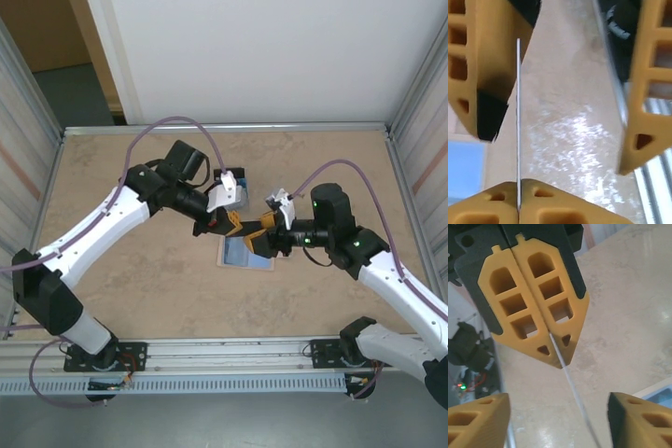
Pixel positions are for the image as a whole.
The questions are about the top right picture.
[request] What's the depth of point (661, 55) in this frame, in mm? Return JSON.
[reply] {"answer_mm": 89}
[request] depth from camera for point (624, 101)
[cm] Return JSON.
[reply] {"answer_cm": 42.1}
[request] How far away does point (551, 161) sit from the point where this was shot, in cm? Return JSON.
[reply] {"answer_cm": 36.2}
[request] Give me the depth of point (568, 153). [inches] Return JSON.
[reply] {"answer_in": 14.6}
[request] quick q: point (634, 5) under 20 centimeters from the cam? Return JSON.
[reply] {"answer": false}
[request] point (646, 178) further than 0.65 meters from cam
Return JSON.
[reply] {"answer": false}
